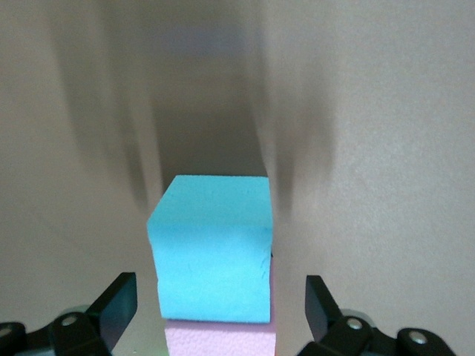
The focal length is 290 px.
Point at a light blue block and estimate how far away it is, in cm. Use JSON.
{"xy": [213, 248], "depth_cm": 13.4}
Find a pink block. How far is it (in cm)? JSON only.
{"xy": [220, 342], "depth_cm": 15.2}
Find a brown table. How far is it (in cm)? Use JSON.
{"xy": [386, 148], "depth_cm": 15.9}
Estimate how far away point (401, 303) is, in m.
0.198
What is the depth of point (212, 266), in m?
0.138
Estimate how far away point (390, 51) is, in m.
0.140
